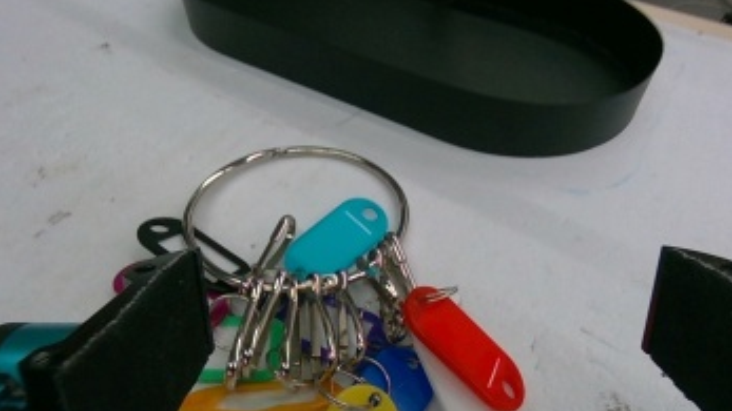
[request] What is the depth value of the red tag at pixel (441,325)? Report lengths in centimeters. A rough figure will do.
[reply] 14 cm
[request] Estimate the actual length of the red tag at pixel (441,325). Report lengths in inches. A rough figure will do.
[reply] 2 in
